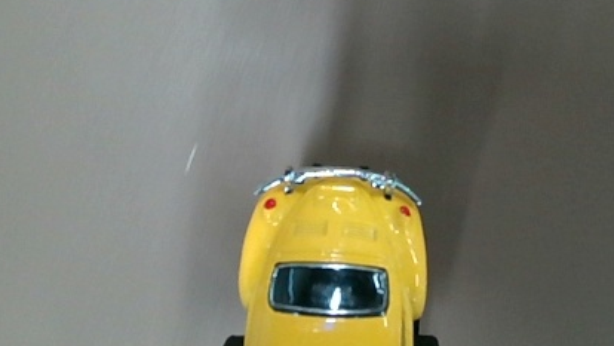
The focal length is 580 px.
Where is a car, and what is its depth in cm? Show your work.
Position in the image: (334, 259)
Edge pixels: (246, 332), (413, 335)
Span in pixels = √((413 - 246)² + (335 - 332)²) = 167 px
Actual span ≈ 3.8 cm
Depth = focal length × actual span / span in pixels = 580 × 3.8 / 167 = 13.2 cm
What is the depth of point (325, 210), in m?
0.14
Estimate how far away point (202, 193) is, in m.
0.18
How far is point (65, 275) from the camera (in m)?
0.19
